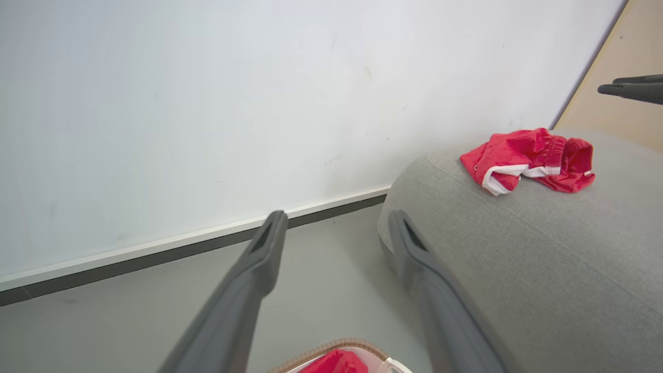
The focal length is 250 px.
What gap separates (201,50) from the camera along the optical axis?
0.402m

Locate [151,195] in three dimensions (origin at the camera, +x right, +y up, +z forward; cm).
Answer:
(-35.7, 0.8, 48.8)

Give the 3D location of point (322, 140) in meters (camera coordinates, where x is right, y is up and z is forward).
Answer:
(-0.025, 0.146, 0.630)

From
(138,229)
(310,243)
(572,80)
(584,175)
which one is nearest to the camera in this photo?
(584,175)

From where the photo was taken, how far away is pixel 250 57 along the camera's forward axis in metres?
0.445

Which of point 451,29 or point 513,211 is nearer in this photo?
point 513,211

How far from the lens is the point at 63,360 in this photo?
392 mm

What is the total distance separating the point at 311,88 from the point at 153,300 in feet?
1.817

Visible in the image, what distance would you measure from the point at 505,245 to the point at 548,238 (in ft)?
0.184

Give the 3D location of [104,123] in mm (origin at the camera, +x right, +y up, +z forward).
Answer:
(-364, 121, 386)

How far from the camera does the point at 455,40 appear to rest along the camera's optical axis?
2.179ft

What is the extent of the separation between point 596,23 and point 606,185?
3.695ft

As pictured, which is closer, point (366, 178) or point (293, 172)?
point (293, 172)

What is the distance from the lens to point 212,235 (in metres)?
0.603

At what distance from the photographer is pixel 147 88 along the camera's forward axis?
39.2 centimetres

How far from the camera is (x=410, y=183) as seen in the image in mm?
522

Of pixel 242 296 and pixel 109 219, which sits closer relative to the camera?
pixel 242 296

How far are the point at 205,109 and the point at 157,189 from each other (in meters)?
0.187

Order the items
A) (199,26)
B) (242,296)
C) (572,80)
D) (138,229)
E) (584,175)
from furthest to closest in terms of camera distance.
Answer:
(572,80) > (138,229) > (584,175) > (199,26) > (242,296)

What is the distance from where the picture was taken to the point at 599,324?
0.971ft

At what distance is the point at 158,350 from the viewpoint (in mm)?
438

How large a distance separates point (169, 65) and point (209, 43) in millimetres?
74

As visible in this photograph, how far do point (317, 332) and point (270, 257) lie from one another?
50.2 centimetres
